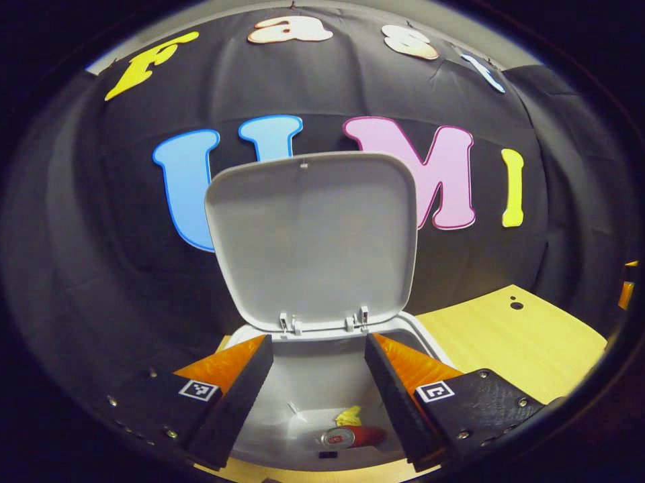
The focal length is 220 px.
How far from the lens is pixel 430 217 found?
46.9 centimetres

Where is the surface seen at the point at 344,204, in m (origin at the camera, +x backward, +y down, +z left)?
(-0.185, -0.036, -0.019)

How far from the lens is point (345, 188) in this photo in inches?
7.01

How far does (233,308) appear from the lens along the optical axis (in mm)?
501

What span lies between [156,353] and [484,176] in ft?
3.99

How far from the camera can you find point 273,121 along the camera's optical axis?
0.37 meters

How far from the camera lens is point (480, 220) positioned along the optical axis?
485 millimetres

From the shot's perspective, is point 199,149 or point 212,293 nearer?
point 199,149

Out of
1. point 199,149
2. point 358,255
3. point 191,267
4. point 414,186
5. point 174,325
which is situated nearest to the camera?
point 414,186

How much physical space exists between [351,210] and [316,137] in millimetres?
302

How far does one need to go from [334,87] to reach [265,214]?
41.3 centimetres

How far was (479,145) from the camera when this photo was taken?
0.42m

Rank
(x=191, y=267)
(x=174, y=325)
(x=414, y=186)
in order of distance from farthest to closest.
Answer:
1. (x=174, y=325)
2. (x=191, y=267)
3. (x=414, y=186)

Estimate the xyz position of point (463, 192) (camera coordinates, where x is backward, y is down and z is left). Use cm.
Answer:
(-45.4, -14.5, -36.1)

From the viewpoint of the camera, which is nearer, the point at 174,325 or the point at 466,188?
the point at 466,188

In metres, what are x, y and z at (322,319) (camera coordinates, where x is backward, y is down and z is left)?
(-0.226, 0.100, -0.001)

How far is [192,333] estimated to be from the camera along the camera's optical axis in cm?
52.0

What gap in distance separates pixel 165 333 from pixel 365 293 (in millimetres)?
694

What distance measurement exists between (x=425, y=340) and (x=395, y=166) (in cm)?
19.0

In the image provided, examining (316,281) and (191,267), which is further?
(191,267)

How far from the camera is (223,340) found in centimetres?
54.3

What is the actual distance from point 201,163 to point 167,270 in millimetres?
314

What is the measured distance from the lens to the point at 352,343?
226 millimetres
